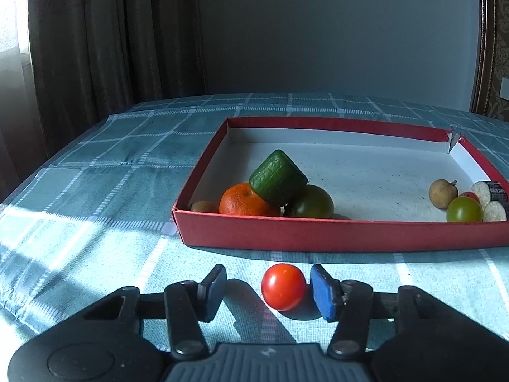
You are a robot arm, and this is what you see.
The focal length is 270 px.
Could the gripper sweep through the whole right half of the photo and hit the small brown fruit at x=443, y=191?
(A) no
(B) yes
(B)
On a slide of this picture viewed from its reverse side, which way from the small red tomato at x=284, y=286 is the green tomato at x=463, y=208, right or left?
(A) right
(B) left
(B)
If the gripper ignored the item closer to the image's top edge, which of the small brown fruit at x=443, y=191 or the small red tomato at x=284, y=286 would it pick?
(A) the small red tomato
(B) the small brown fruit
(A)
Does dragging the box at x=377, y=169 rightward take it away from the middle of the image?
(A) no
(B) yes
(B)
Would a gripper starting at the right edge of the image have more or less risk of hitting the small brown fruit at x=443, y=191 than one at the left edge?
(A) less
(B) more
(B)
